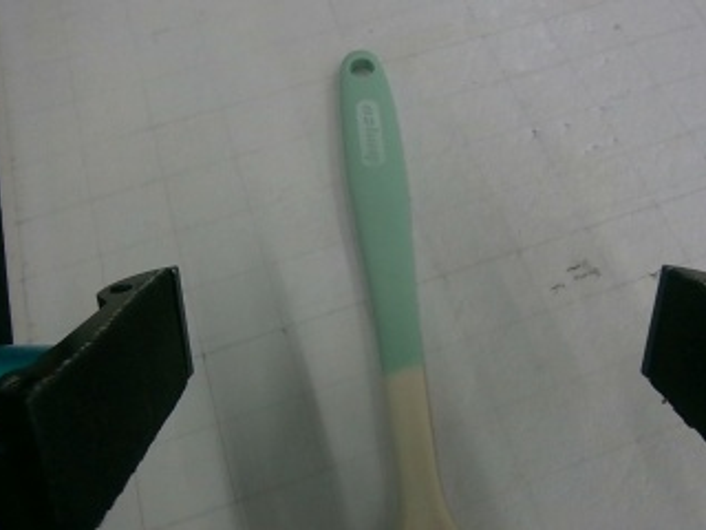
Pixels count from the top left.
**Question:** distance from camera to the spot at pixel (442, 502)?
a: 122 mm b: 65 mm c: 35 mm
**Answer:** a

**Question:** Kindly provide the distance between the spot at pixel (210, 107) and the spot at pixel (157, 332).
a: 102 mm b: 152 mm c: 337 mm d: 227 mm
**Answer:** a

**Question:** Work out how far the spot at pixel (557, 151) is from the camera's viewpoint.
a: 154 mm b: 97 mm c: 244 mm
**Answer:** a

